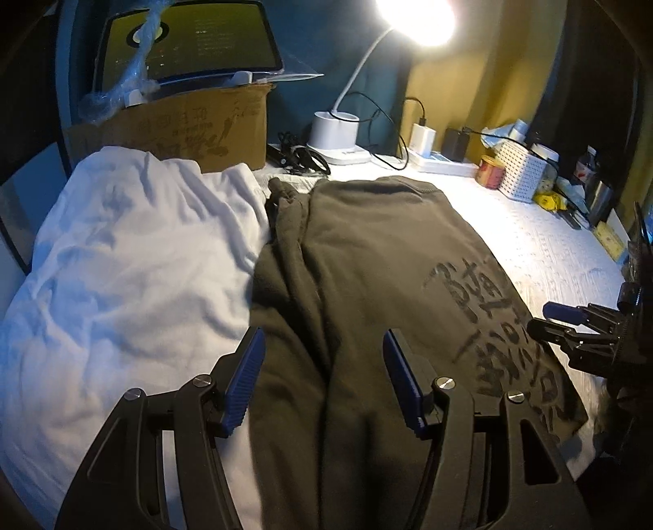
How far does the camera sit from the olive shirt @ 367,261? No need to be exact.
20 cm
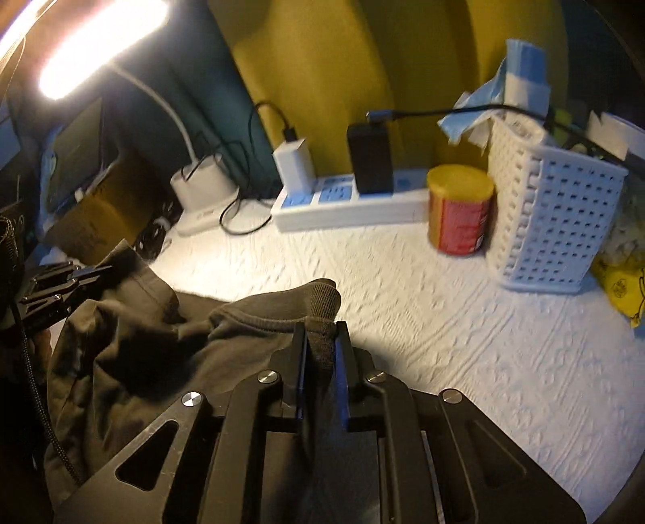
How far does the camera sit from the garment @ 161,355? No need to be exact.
16 cm
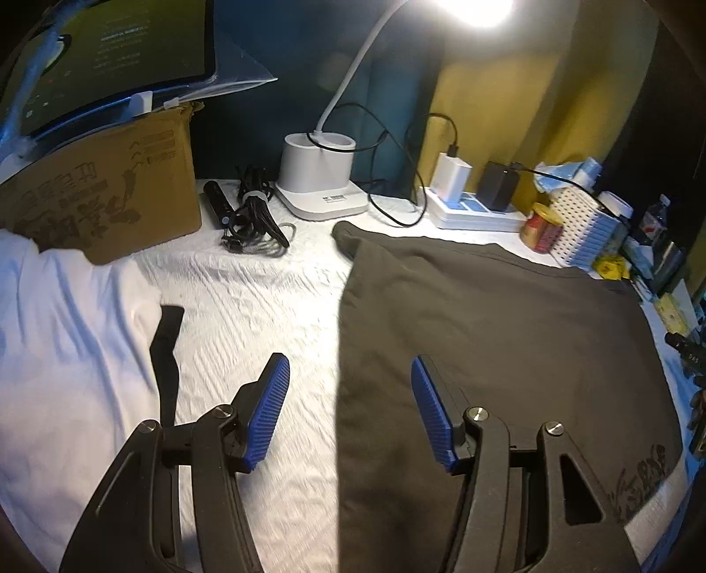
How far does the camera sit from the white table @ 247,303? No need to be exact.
19 cm
